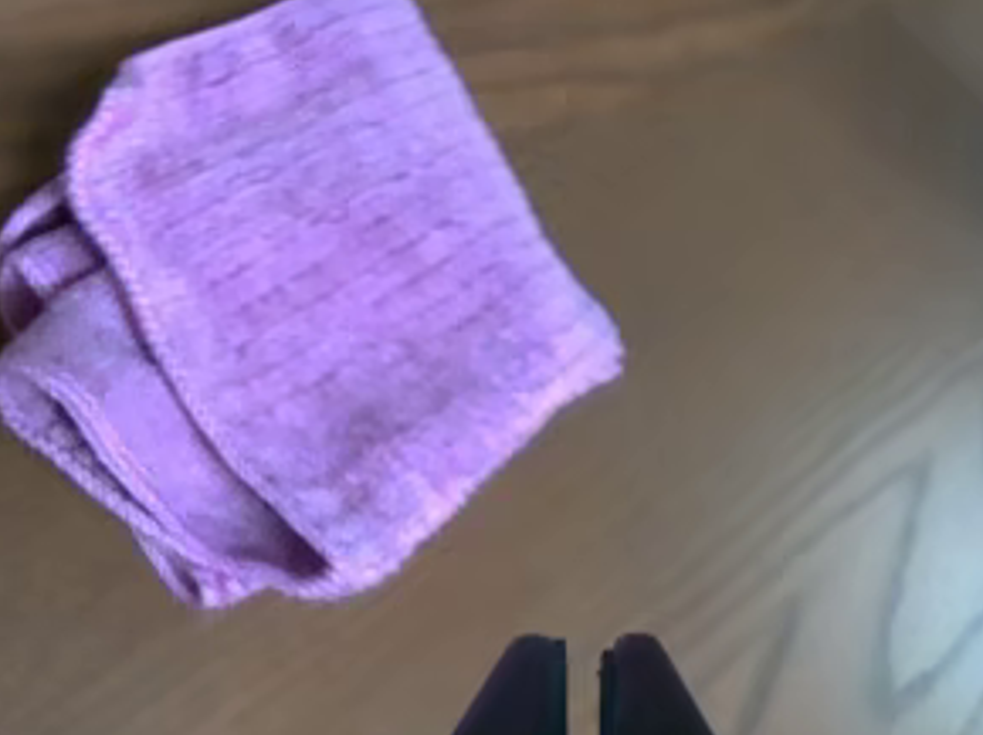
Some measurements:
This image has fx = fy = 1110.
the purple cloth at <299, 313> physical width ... 12.9 centimeters
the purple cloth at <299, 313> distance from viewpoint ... 24.2 centimeters
